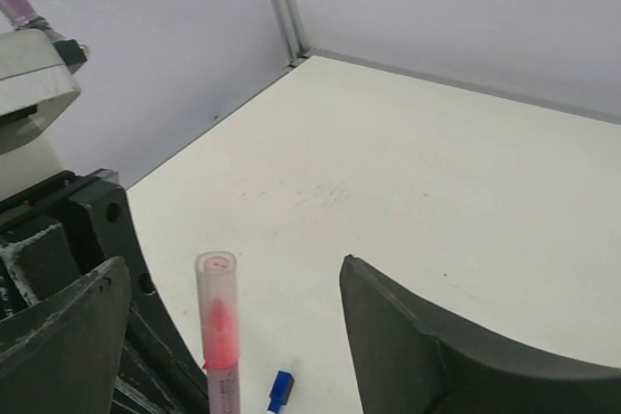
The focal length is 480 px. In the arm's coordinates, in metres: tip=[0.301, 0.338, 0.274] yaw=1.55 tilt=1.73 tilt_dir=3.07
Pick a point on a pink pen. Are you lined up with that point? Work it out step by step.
Pink pen: pixel (220, 307)
Going straight down, the gripper lands at: (236, 270)
Gap right in the picture ≈ -0.007 m
Gap up in the picture ≈ -0.009 m
Picture right, in the arm's axes = (cos(yaw), sin(yaw)) = (cos(1.55), sin(1.55)) = (0.021, 1.000)
Picture up, in the arm's axes = (-sin(yaw), cos(yaw)) = (-1.000, 0.021)
Move = gap right · picture right + gap up · picture up = -0.007 · (0.021, 1.000) + (-0.009) · (-1.000, 0.021) = (0.009, -0.007) m
Target = tip + move = (0.301, 0.338) + (0.009, -0.007) = (0.310, 0.331) m
Length of the move = √(0.009² + (-0.007)²) = 0.011 m
Lined up (within 0.02 m)? 0.011 < 0.02, so yes
